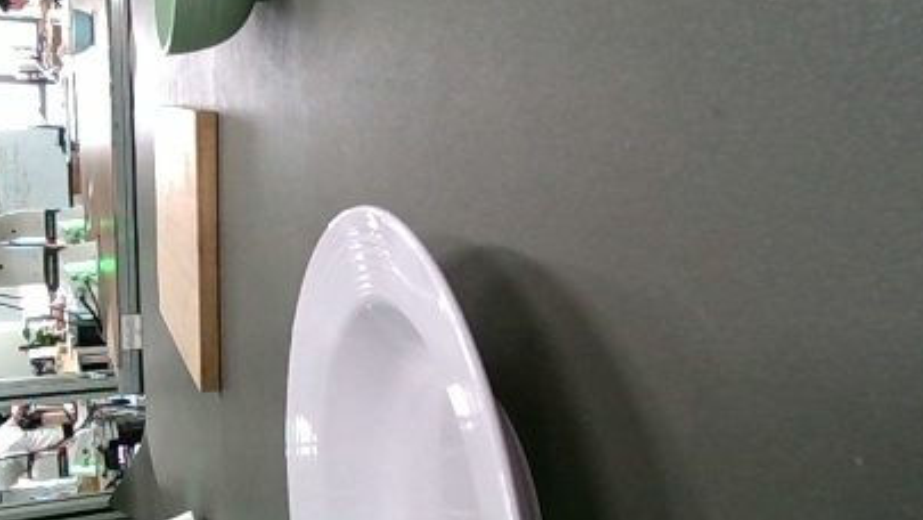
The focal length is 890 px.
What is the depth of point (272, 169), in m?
0.54
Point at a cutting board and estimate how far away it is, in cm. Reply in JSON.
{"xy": [185, 135], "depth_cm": 76.3}
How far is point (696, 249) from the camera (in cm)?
19.1
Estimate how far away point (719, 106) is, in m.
0.18
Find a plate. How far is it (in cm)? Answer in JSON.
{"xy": [413, 516], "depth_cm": 32.5}
